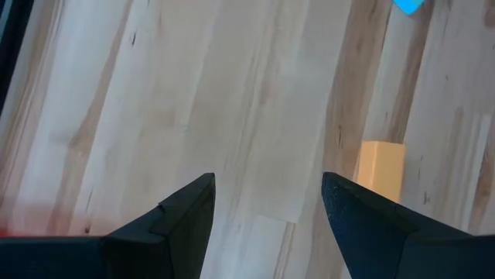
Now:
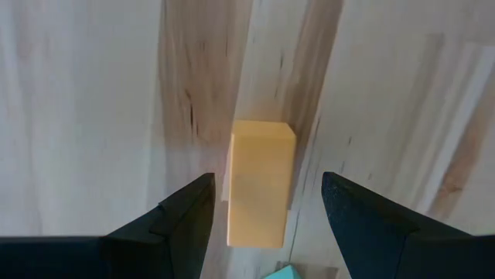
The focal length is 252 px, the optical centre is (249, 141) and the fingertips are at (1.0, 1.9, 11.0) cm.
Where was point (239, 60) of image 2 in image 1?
[366, 112]
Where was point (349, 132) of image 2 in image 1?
[421, 153]
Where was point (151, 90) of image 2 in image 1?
[321, 123]
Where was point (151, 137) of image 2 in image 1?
[316, 147]
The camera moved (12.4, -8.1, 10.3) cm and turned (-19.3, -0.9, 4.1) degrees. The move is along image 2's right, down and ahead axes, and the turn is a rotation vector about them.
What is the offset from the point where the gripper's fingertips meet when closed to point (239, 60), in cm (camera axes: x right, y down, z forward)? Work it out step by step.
Same point in image 1: (366, 112)
Lens distortion: small
Corrected for the turn = (366, 112) rotated by (19.3, 0.9, -4.1) degrees = (378, 8)
Shift in x = 378 - 239 = 139 px
Pixels from centre = 378 - 249 = 129 px
Depth = (focal length × move right - pixels from centre × move ahead) / shift = (252 × 12.4 - 129 × 10.3) / 139 = (3124.8 - 1328.7) / 139 = 1796.1 / 139 = 12.9 cm
Right of the camera = (x - centre x) × depth / focal length = (239 - 249) × 12.9 / 252 = -0.5 cm
Down from the camera = (y - centre y) × depth / focal length = (60 - 141) × 12.9 / 252 = -4.1 cm
From the fingertips = (right, down, depth) - fingertips = (-0.5, -4.1, 12.9) - (1.0, 1.9, 11.0) = (-1.5, -6.0, 1.9) cm
Would closing now pinch that exact spot? no
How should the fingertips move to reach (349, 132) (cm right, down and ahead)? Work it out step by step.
Same point in image 1: (421, 153)
Lens distortion: small
Corrected for the turn = (421, 153) rotated by (19.3, 0.9, -4.1) degrees = (433, 52)
Shift in x = 433 - 349 = 84 px
Pixels from centre = 433 - 249 = 184 px
Depth = (focal length × move right - pixels from centre × move ahead) / shift = (252 × 12.4 - 184 × 10.3) / 84 = (3124.8 - 1895.2) / 84 = 1229.6 / 84 = 14.6 cm
Right of the camera = (x - centre x) × depth / focal length = (349 - 249) × 14.6 / 252 = 5.8 cm
Down from the camera = (y - centre y) × depth / focal length = (132 - 141) × 14.6 / 252 = -0.5 cm
From the fingertips = (right, down, depth) - fingertips = (5.8, -0.5, 14.6) - (1.0, 1.9, 11.0) = (4.8, -2.4, 3.6) cm
Would closing now pinch that exact spot? no
